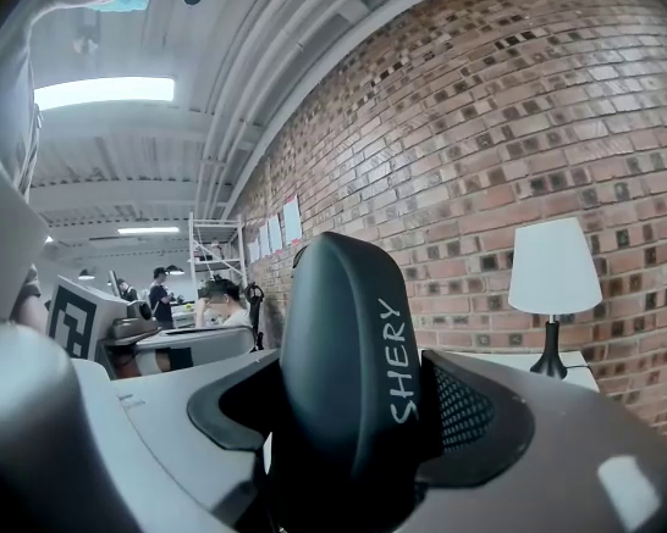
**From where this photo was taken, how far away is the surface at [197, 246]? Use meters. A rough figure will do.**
It's 1.78m away.

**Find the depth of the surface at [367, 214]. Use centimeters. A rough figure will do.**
About 74cm from the camera.

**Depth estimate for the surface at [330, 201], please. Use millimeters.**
Depth: 905mm.

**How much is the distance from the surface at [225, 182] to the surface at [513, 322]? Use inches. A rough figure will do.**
I get 139in.

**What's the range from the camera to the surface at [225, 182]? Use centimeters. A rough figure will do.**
The camera is 261cm from the surface at [225, 182].

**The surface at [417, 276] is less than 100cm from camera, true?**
yes

